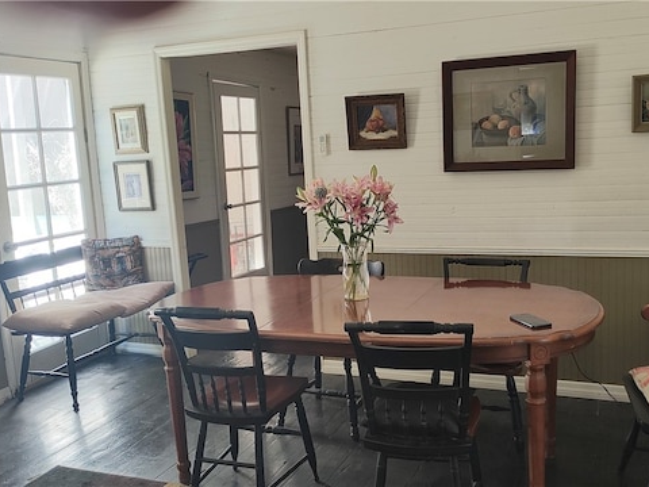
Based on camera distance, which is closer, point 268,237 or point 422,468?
point 422,468

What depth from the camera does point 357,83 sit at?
3.84 metres

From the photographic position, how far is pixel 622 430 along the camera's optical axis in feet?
10.1

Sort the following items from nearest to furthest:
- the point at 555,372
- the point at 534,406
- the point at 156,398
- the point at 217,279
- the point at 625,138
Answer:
the point at 534,406
the point at 555,372
the point at 625,138
the point at 156,398
the point at 217,279

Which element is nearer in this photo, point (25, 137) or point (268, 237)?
point (25, 137)

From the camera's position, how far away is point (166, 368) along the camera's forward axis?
275cm

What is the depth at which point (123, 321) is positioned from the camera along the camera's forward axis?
4856 millimetres

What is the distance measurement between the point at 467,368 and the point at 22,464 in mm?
2318

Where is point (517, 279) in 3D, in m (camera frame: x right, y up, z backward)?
(1.11, -0.21, -3.61)

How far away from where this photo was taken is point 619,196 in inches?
131

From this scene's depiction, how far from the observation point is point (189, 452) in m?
3.18

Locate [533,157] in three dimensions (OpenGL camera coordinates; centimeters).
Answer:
(115, 47, -346)

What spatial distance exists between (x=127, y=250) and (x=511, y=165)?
2.70m

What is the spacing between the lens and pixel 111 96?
181 inches

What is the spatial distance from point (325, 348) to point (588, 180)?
6.19 ft

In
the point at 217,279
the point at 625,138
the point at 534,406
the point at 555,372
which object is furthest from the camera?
the point at 217,279

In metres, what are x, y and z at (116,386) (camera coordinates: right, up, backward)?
(-1.32, -0.91, -4.15)

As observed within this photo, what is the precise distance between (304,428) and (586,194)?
6.40ft

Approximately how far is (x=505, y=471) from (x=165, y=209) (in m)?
2.92

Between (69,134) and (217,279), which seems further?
(217,279)

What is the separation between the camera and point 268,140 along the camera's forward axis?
594 cm

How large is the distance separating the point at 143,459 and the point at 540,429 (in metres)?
1.90

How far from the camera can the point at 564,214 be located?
3457 mm
